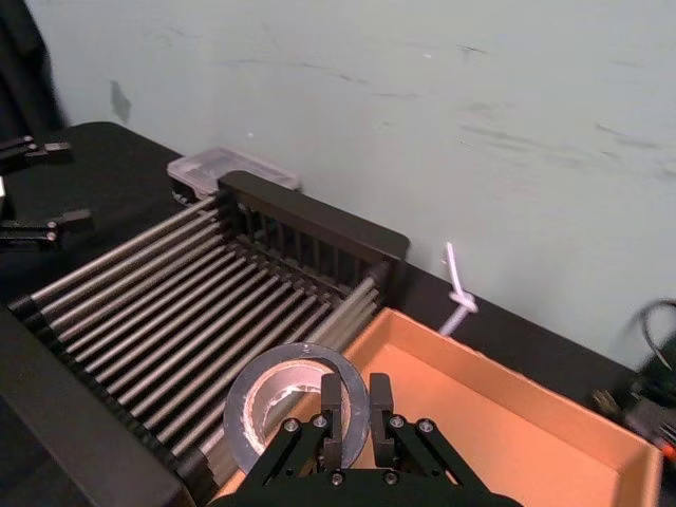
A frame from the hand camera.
**Give the 3D distance separating the surface at (114,266) and the surface at (223,115). Answer in a sentence.**
The Euclidean distance from the surface at (114,266) to the surface at (223,115) measures 28.0 centimeters.

**From the camera's point of view, is the surface at (87,40) more than 49 centimeters away?**
yep

**Is the surface at (337,62) or the surface at (223,115) the nearer one? Answer in a sentence.**
Depth-wise, of the surface at (337,62) and the surface at (223,115), the nearer is the surface at (337,62).

